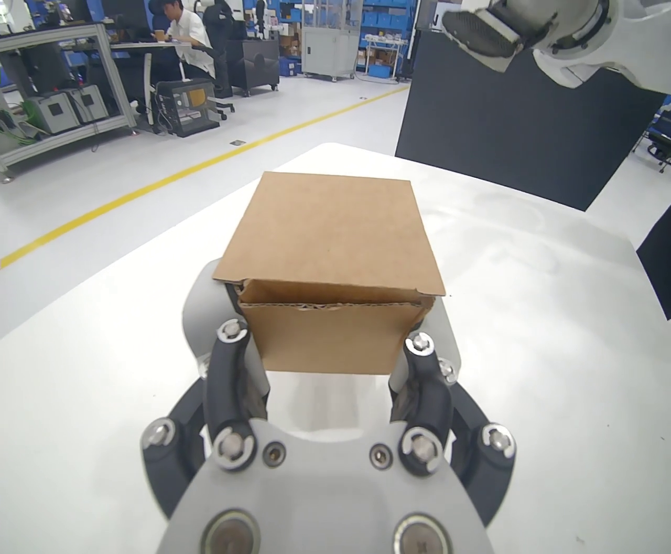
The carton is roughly 9 centimeters across.
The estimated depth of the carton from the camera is 9 centimeters.
